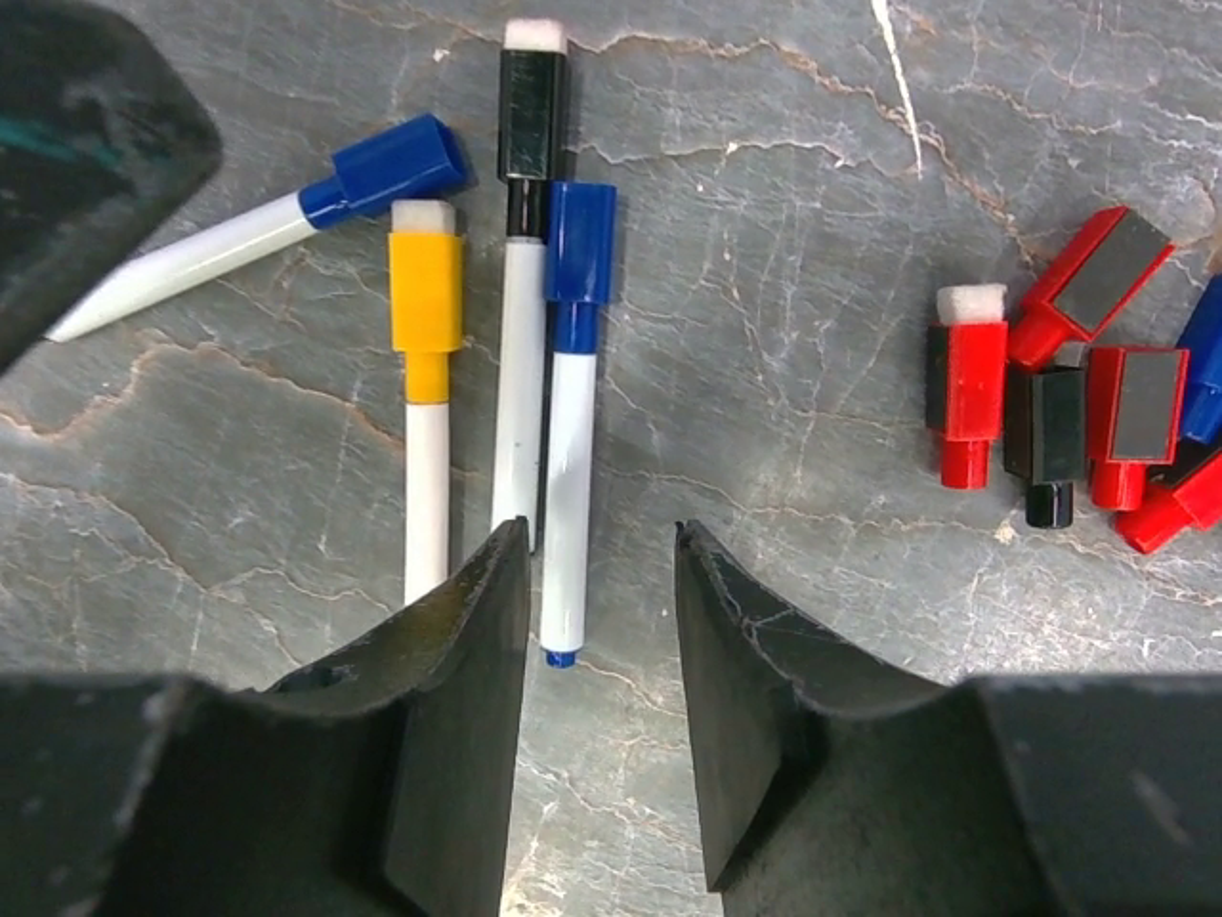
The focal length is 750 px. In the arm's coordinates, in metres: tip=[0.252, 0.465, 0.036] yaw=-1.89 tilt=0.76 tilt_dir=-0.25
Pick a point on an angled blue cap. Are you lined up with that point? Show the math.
Angled blue cap: at (392, 169)
Where the gripper would land if it went straight down: (608, 522)
Offset right in the image ≈ -0.041 m
Offset up in the image ≈ 0.074 m
Image right, in the arm's axes = (cos(yaw), sin(yaw)) = (cos(-1.89), sin(-1.89)) = (-0.314, -0.949)
Image up, in the arm's axes = (-sin(yaw), cos(yaw)) = (0.949, -0.314)
Move = offset right × image right + offset up × image up = -0.041 × (-0.314, -0.949) + 0.074 × (0.949, -0.314) = (0.083, 0.016) m
Target = tip + move = (0.252, 0.465) + (0.083, 0.016) = (0.335, 0.481) m
Length of the move = √(0.083² + 0.016²) = 0.085 m
Lined up (within 0.02 m)? 0.085 ≥ 0.02, so no
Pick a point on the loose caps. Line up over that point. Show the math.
Loose caps: at (1070, 392)
Where the gripper would land if it went straight down: (608, 522)
Offset right in the image ≈ 0.092 m
Offset up in the image ≈ 0.030 m
Image right, in the arm's axes = (cos(yaw), sin(yaw)) = (cos(-1.89), sin(-1.89)) = (-0.314, -0.949)
Image up, in the arm's axes = (-sin(yaw), cos(yaw)) = (0.949, -0.314)
Move = offset right × image right + offset up × image up = 0.092 × (-0.314, -0.949) + 0.030 × (0.949, -0.314) = (0.000, -0.097) m
Target = tip + move = (0.252, 0.465) + (0.000, -0.097) = (0.252, 0.368) m
Length of the move = √(0.000² + (-0.097)²) = 0.097 m
Already lined up (within 0.02 m)? 0.097 ≥ 0.02, so no
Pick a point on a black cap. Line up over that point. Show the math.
Black cap: at (531, 106)
Where the gripper would land if it went straight down: (608, 522)
Offset right in the image ≈ -0.014 m
Offset up in the image ≈ 0.085 m
Image right, in the arm's axes = (cos(yaw), sin(yaw)) = (cos(-1.89), sin(-1.89)) = (-0.314, -0.949)
Image up, in the arm's axes = (-sin(yaw), cos(yaw)) = (0.949, -0.314)
Move = offset right × image right + offset up × image up = -0.014 × (-0.314, -0.949) + 0.085 × (0.949, -0.314) = (0.085, -0.013) m
Target = tip + move = (0.252, 0.465) + (0.085, -0.013) = (0.337, 0.452) m
Length of the move = √(0.085² + (-0.013)²) = 0.086 m
Already lined up (within 0.02 m)? 0.086 ≥ 0.02, so no
